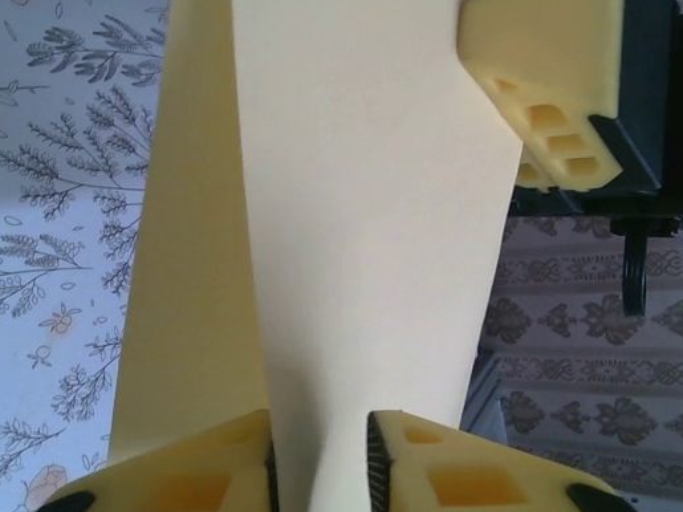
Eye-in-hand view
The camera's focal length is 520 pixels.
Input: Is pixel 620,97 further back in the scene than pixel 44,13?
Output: no
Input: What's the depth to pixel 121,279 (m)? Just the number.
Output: 0.255
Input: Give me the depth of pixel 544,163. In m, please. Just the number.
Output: 0.146
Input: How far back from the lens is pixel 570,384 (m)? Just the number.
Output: 0.711
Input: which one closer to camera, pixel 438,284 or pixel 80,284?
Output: pixel 438,284
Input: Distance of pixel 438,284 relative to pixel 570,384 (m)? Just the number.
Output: 0.675
